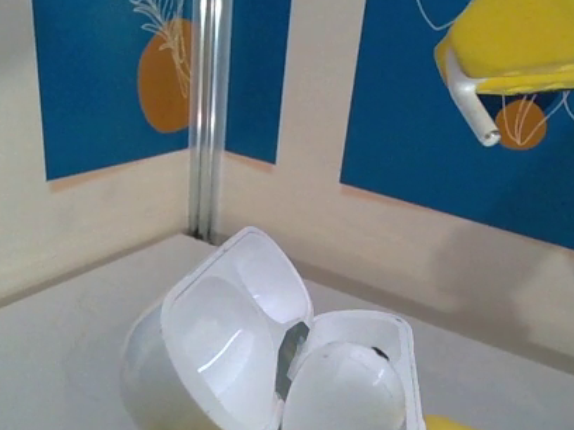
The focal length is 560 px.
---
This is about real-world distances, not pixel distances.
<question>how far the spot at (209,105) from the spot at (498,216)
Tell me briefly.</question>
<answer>Best guess: 46.2 cm.</answer>
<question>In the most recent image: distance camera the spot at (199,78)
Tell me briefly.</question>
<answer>Maybe 86.0 cm.</answer>
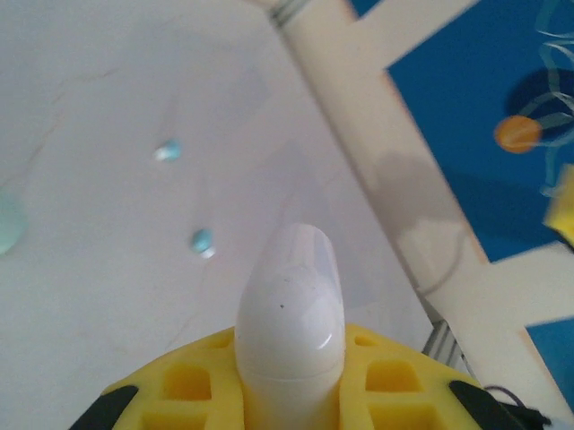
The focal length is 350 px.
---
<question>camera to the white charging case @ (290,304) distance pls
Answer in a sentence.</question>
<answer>That's 6.1 cm.</answer>
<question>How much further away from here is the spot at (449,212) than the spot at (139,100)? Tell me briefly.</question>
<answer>Roughly 29.8 cm.</answer>
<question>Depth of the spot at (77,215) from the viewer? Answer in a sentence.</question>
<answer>The spot at (77,215) sits about 26.8 cm away.</answer>
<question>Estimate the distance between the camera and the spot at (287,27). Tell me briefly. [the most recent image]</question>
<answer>77.9 cm or so.</answer>
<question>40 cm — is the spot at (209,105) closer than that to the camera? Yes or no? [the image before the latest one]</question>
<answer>No</answer>
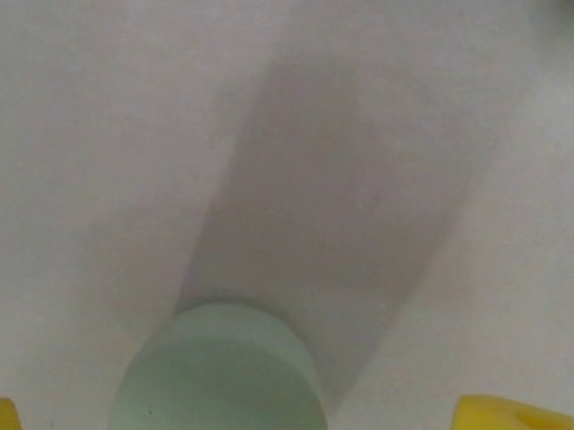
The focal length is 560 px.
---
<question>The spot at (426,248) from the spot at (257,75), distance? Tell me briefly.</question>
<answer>4.8 cm or so.</answer>
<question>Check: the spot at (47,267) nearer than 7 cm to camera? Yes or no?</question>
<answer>No</answer>
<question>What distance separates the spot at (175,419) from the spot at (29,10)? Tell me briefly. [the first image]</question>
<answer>Around 66.1 cm, point to point.</answer>
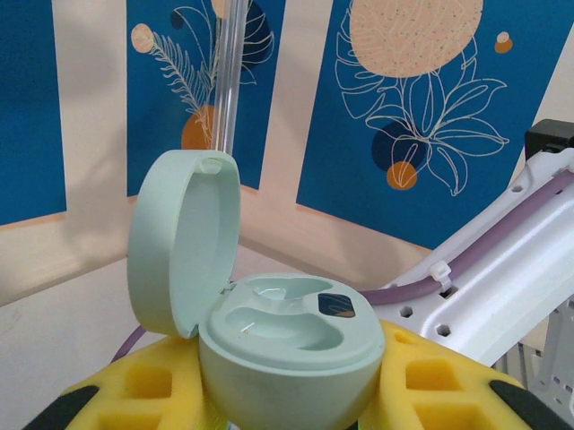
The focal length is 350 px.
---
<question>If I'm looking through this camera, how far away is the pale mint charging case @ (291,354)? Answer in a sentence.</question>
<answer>The depth is 6.0 cm.</answer>
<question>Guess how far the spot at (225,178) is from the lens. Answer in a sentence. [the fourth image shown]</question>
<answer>Its depth is about 9.9 cm.</answer>
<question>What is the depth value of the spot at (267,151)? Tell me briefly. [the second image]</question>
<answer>Estimated at 49.6 cm.</answer>
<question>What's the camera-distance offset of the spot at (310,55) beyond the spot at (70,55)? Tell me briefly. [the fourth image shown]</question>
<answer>Looks like 21.4 cm.</answer>
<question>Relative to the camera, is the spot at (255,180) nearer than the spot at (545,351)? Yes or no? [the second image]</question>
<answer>Yes</answer>
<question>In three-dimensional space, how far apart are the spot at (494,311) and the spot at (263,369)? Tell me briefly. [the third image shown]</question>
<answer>Around 5.2 cm.</answer>
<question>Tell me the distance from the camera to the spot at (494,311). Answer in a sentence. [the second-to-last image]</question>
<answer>I'd estimate 11.9 cm.</answer>
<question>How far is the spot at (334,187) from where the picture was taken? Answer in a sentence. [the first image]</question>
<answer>Its depth is about 81.5 cm.</answer>
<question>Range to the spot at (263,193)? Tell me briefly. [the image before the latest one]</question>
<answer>About 11.4 cm.</answer>
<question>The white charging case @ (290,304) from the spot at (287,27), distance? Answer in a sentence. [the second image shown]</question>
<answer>It comes to 83.8 cm.</answer>
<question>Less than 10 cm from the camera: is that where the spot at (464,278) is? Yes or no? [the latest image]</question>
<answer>No</answer>
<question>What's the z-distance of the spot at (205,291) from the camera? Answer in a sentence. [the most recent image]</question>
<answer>I'd say 9.1 cm.</answer>
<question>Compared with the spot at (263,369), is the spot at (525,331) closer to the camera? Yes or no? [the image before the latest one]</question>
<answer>No</answer>
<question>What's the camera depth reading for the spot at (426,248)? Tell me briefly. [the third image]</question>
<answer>Around 11.6 cm.</answer>
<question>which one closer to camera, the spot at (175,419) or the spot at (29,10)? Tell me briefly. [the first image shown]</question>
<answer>Should be the spot at (175,419).</answer>
